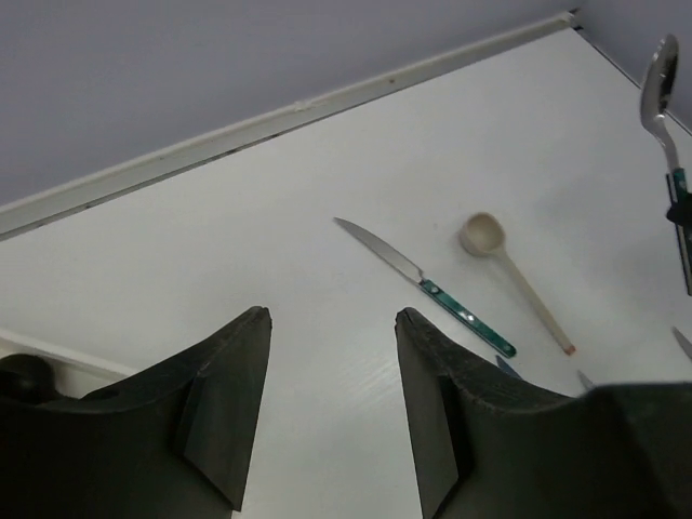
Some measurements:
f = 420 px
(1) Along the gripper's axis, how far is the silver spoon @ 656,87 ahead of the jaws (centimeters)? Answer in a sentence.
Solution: Projected onto the approach axis, the distance from the fingertips to the silver spoon @ 656,87 comes to 21 centimeters.
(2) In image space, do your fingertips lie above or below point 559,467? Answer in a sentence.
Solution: The fingertips appear above point 559,467 in the frame.
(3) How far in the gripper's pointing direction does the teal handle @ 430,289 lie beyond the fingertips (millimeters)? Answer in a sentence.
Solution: The forward offset of the teal handle @ 430,289 from the gripper's fingertips along the gripper's axis is 177 millimeters.
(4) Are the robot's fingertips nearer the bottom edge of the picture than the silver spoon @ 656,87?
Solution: Yes.
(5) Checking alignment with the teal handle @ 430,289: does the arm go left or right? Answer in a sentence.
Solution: To center on the teal handle @ 430,289, the arm must translate right.
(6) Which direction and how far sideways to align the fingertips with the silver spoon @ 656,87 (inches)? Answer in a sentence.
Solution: Centering the tool tip on the silver spoon @ 656,87 calls for a sideways translation of 9 inches right.
